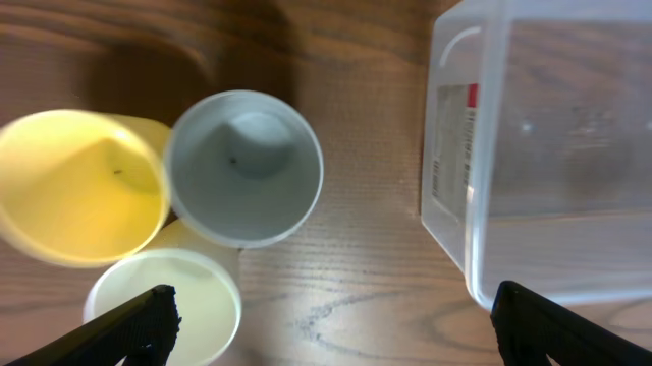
Q: If we want the white cup at column 242, row 157 and the yellow cup at column 85, row 191 less likely to touch, which way should the white cup at column 242, row 157 be nudged sideways in the picture, left or right?
A: right
Q: Would pushing the yellow cup at column 85, row 191 toward the white cup at column 242, row 157 send it rightward in this image?
A: yes
